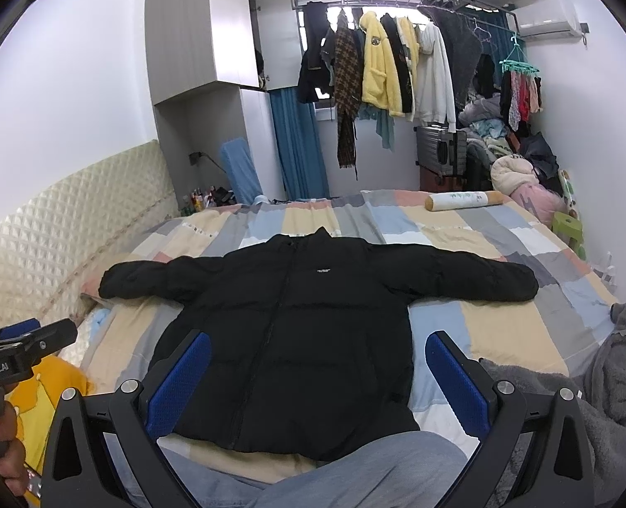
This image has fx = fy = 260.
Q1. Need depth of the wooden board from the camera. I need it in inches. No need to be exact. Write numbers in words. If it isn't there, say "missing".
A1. missing

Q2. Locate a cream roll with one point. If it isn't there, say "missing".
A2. x=463, y=200

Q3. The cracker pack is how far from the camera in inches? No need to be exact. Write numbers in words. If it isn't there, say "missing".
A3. missing

